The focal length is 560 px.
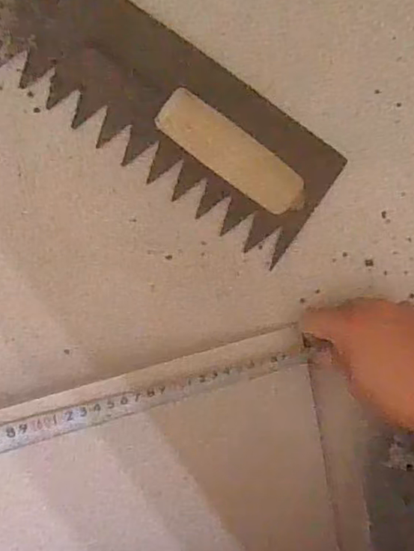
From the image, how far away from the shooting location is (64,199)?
0.45m

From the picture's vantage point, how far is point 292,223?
44.7cm

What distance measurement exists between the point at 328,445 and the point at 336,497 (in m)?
0.04

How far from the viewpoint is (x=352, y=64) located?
426 millimetres

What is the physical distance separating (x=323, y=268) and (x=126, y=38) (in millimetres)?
233

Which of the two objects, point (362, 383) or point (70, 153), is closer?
point (362, 383)

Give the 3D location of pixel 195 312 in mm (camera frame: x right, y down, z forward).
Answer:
(-9, 30, 459)

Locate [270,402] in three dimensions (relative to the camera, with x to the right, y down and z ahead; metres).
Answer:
(0.052, 0.104, 0.467)

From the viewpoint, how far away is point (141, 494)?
0.44m

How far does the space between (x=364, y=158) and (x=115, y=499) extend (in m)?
0.33

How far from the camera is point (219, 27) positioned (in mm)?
422

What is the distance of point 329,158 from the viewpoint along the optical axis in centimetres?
43.9

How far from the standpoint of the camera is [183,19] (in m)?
0.42

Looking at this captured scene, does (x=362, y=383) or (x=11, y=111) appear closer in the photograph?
(x=362, y=383)

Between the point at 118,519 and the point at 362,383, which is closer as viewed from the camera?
the point at 362,383

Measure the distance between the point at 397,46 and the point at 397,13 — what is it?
24 mm

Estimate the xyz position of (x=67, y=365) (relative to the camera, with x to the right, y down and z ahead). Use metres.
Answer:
(-0.114, 0.073, 0.466)

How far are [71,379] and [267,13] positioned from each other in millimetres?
329

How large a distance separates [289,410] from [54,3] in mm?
364

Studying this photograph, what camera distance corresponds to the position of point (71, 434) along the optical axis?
0.41 meters

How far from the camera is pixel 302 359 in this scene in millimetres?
466
